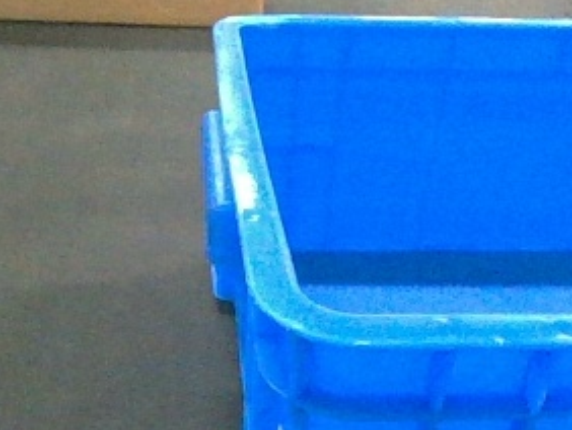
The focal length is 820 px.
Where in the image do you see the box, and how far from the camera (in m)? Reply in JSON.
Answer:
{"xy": [491, 396], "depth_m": 0.233}

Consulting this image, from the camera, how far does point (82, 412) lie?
42.1 centimetres

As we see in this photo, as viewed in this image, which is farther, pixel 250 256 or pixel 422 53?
pixel 422 53

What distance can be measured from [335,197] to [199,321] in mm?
125

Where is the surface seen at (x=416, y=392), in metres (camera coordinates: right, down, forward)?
(0.036, 0.050, 0.231)

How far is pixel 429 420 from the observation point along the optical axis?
9.18 inches

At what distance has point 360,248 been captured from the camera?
57.3 centimetres

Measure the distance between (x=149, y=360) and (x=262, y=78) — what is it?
184 mm

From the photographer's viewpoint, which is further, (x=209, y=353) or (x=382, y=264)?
(x=382, y=264)

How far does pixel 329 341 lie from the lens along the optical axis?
0.213 meters

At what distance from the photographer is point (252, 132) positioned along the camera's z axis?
33.9cm

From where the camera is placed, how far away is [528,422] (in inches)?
9.34

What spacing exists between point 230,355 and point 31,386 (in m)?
0.115

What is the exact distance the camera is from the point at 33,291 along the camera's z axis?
1.733ft

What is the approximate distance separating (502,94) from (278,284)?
1.122 ft

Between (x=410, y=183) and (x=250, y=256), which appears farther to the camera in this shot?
(x=410, y=183)

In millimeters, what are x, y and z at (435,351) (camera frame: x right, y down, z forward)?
(40, 37, 224)

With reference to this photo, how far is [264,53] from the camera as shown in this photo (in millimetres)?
502
